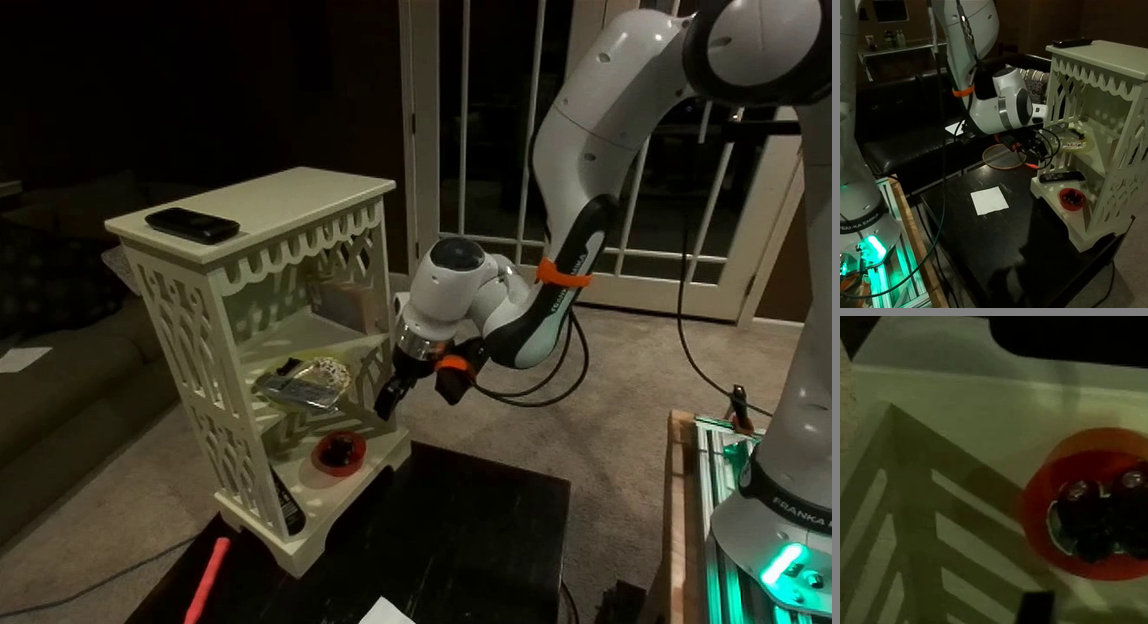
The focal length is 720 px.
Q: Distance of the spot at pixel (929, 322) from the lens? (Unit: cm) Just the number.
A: 57.1
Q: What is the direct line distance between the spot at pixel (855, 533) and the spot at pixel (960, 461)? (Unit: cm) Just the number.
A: 10.2
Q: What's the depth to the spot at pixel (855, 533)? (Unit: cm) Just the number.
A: 48.4
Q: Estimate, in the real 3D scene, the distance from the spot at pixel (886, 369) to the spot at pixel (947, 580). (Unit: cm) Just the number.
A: 19.8
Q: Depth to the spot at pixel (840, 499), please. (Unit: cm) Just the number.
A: 45.1
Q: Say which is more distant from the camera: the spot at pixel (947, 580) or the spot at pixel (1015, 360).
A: spot at pixel (947, 580)
